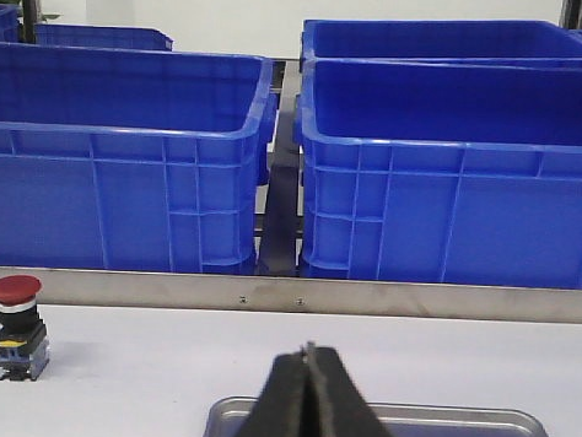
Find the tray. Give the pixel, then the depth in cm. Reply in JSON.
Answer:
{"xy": [496, 436], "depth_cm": 42.2}

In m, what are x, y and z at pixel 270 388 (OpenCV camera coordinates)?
(-0.003, 0.028, 0.097)

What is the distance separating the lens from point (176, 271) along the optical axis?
598 millimetres

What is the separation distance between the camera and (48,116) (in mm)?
838

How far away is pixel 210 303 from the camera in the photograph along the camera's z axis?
23.53 inches

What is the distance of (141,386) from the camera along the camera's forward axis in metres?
0.47

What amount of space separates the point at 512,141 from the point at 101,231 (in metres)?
0.55

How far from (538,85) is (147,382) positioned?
0.62 meters

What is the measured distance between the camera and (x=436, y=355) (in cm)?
52.4

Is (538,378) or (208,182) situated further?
(208,182)

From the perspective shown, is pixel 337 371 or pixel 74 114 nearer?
pixel 337 371

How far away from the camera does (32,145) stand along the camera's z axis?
543 millimetres

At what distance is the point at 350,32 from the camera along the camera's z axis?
3.580 ft

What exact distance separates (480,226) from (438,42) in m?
0.63

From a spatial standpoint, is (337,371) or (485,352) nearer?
(337,371)

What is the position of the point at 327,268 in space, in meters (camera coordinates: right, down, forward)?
(0.036, 0.049, 0.589)

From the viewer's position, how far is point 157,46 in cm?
207.2

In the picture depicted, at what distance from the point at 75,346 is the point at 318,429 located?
1.586 feet
